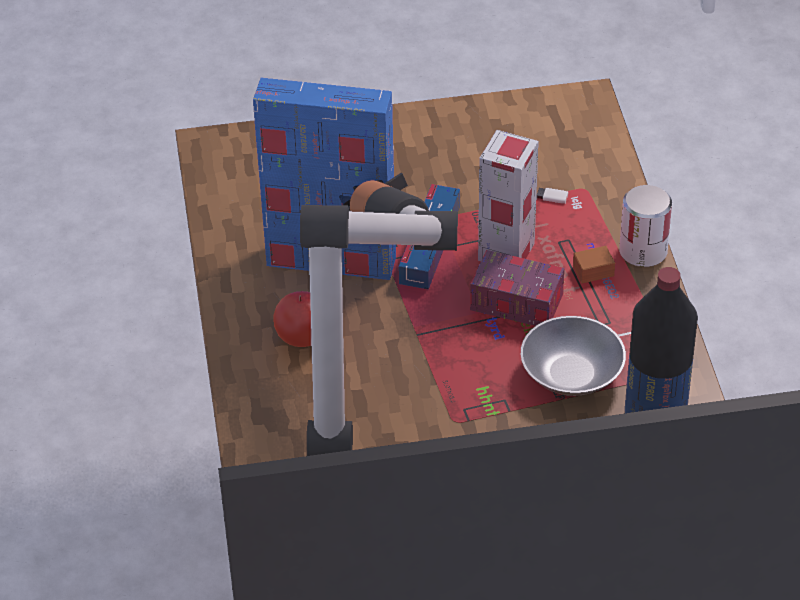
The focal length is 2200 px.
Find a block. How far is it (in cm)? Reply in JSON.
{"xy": [593, 264], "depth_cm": 333.2}
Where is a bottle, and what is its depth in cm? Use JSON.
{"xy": [661, 347], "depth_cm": 295.7}
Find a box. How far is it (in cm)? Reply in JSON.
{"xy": [507, 195], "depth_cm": 326.3}
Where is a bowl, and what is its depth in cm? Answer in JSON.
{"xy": [573, 355], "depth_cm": 323.8}
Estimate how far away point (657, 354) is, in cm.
296.8
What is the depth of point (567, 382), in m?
3.200
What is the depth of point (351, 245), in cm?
332.0
